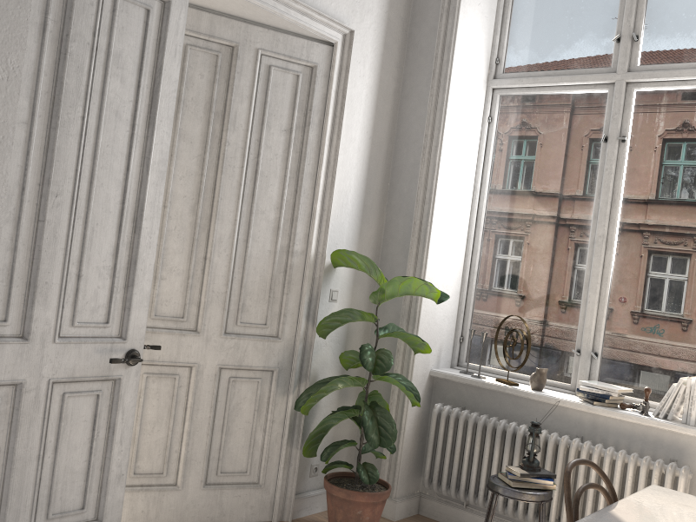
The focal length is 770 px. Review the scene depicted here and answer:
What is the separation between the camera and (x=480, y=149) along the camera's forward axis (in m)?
5.19

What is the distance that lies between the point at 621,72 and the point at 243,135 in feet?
7.53

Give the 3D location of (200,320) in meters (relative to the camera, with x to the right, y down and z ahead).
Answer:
(-0.81, 0.32, 4.22)

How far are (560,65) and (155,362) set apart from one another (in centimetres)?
310

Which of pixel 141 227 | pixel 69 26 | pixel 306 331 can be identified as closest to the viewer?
pixel 69 26

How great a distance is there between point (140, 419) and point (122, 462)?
1.60ft

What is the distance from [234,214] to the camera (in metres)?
4.26

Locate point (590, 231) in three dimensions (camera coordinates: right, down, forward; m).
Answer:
(1.47, -0.18, 4.73)

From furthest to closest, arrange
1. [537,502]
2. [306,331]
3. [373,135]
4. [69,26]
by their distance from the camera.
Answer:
[373,135]
[306,331]
[537,502]
[69,26]

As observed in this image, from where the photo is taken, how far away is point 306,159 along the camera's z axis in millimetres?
4451

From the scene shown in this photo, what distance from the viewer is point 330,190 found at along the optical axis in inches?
179

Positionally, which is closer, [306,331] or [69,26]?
[69,26]

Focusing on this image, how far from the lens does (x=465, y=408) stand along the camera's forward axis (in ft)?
16.1

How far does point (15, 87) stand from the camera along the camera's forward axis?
3.00m

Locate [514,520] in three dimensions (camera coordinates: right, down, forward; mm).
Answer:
(994, 1550, 4640)

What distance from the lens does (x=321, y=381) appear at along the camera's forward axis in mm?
4459

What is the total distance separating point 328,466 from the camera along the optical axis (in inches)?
175

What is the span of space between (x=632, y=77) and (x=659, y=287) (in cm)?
125

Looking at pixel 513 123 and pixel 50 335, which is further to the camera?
pixel 513 123

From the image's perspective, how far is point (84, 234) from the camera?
11.0ft

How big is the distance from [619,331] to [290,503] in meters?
2.18

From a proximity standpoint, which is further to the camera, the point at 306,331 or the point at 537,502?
the point at 306,331

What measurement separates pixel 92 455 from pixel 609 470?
268 cm
